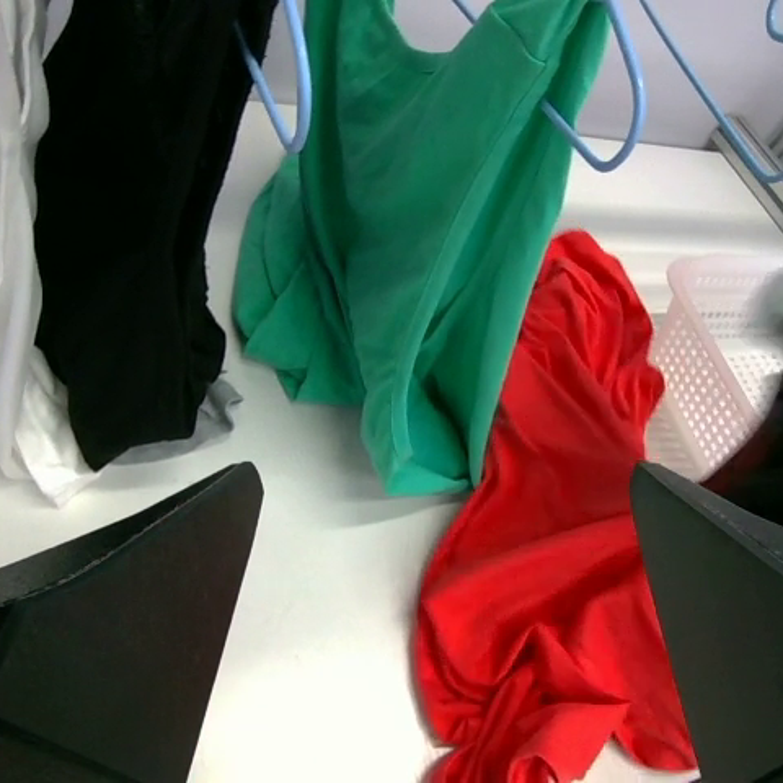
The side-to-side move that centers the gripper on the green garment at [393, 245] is three centimetres left.
